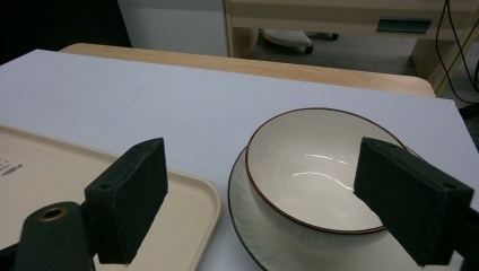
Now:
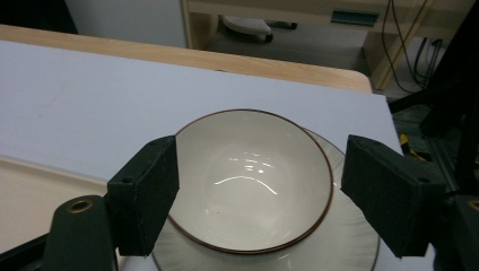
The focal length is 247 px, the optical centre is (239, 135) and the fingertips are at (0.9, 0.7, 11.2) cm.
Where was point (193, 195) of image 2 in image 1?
[268, 188]
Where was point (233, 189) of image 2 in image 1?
[306, 183]
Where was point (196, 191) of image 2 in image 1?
[270, 184]
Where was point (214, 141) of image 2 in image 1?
[289, 138]
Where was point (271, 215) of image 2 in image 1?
[348, 209]
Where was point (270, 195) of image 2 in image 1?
[345, 192]
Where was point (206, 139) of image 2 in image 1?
[282, 135]
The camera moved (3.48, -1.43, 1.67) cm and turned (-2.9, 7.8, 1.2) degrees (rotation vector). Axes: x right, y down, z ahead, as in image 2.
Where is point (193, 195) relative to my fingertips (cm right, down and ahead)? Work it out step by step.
In image 1: (268, 188)
Lens distortion: small
Corrected for the turn = (268, 188) rotated by (2.9, -7.8, -1.2) degrees = (235, 174)
Disparity in x = 235 - 193 = 42 px
Pixels from centre = 235 - 239 = -4 px
Depth = (focal length · move right - pixels from centre · move ahead) / disparity = (247 · 3.48 - (-4) · 1.67) / 42 = (859.56 - (-6.68)) / 42 = 866.24 / 42 = 20.6 cm
Right of the camera = (x - centre x) · depth / focal length = (193 - 239) · 20.6 / 247 = -3.8 cm
Down from the camera = (y - centre y) · depth / focal length = (195 - 135) · 20.6 / 247 = 5.0 cm
From the fingertips = (right, down, depth) - fingertips = (-3.8, 5.0, 20.6) - (0.9, 0.7, 11.2) = (-4.7, 4.3, 9.4) cm
Between the fingers? no
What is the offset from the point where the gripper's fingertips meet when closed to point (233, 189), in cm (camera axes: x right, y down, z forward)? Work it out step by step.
In image 1: (306, 183)
Lens distortion: small
Corrected for the turn = (306, 183) rotated by (2.9, -7.8, -1.2) degrees = (271, 168)
Disparity in x = 271 - 233 = 38 px
Pixels from centre = 271 - 239 = 32 px
Depth = (focal length · move right - pixels from centre · move ahead) / disparity = (247 · 3.48 - 32 · 1.67) / 38 = (859.56 - 53.44) / 38 = 806.12 / 38 = 21.2 cm
Right of the camera = (x - centre x) · depth / focal length = (233 - 239) · 21.2 / 247 = -0.5 cm
Down from the camera = (y - centre y) · depth / focal length = (189 - 135) · 21.2 / 247 = 4.6 cm
From the fingertips = (right, down, depth) - fingertips = (-0.5, 4.6, 21.2) - (0.9, 0.7, 11.2) = (-1.4, 3.9, 10.0) cm
Between the fingers? no
